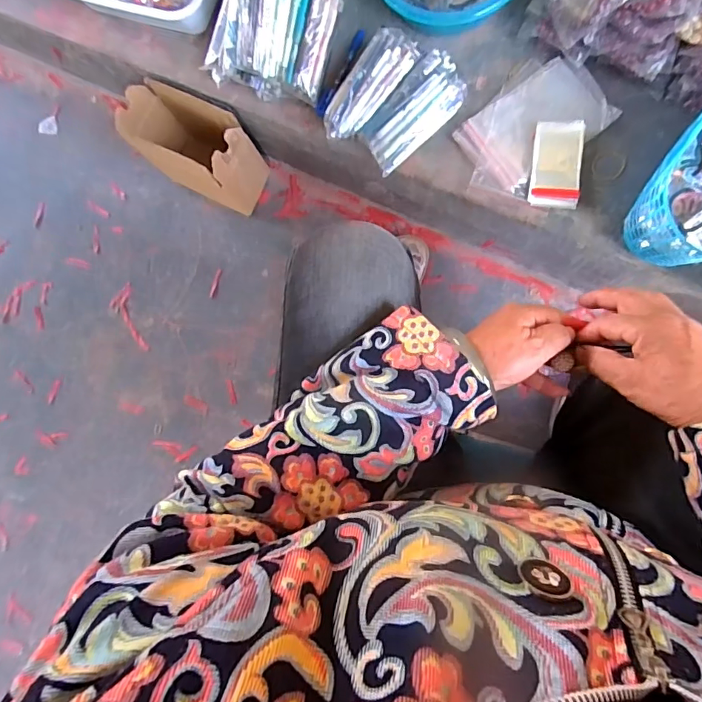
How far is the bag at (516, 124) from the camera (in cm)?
66.0
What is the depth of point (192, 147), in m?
0.778
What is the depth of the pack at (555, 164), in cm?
65.1
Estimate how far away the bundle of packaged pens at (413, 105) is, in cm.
66.5
